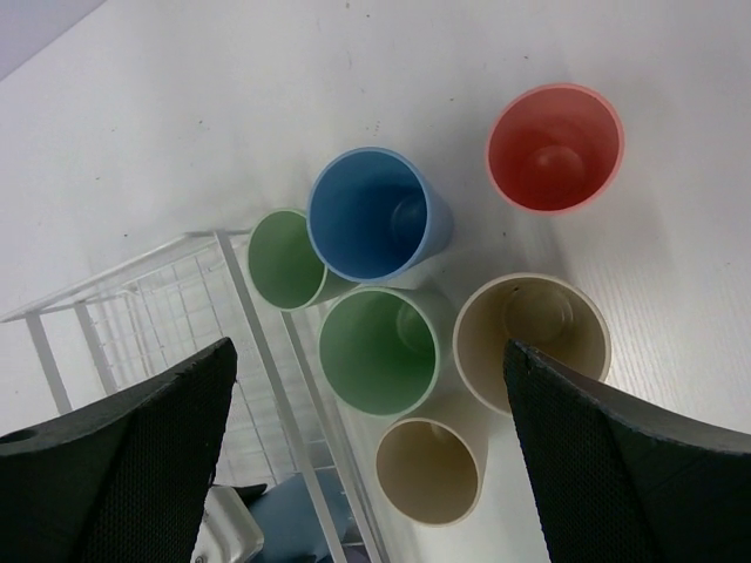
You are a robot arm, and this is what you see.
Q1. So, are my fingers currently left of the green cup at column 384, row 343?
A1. Yes.

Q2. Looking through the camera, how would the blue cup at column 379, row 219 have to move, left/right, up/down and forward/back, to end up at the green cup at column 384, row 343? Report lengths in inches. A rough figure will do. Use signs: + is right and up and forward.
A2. 0, -4, 0

